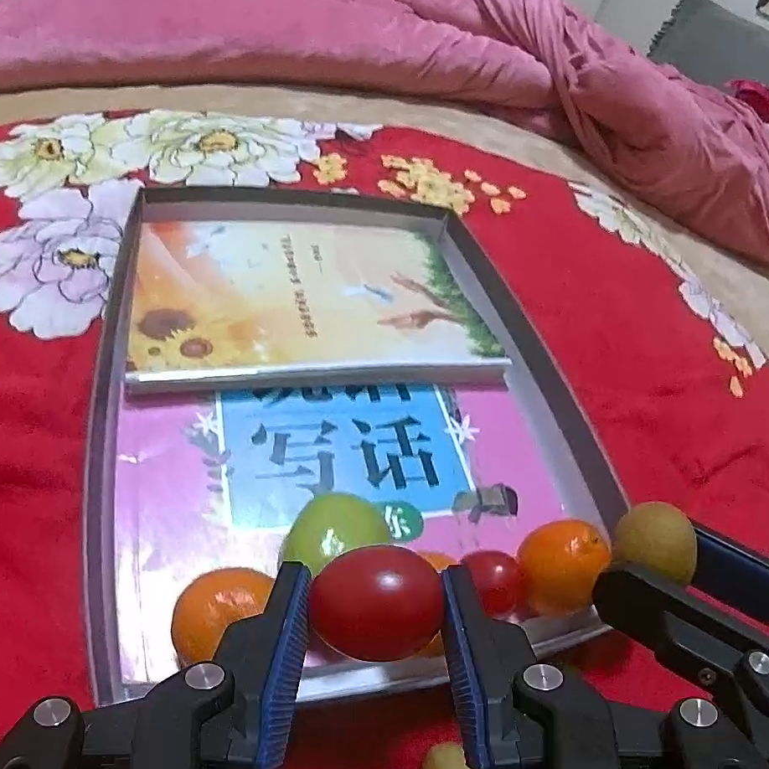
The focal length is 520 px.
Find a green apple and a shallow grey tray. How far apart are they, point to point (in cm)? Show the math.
Green apple: pixel (338, 530), depth ≈ 16.9 cm
Shallow grey tray: pixel (102, 458), depth ≈ 18.2 cm
Gap in the image plane ≈ 9.7 cm
Depth gap = 18.2 - 16.9 = 1.3 cm
Total distance = √(gap in the image plane² + depth gap²) = √(9.7² + 1.3²) = 9.8 cm
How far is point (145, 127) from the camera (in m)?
0.355
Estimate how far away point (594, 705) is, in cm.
6.8
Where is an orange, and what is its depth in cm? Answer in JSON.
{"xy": [215, 610], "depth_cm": 14.5}
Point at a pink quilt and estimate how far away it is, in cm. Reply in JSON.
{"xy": [390, 40], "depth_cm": 54.1}
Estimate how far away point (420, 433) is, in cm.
25.2
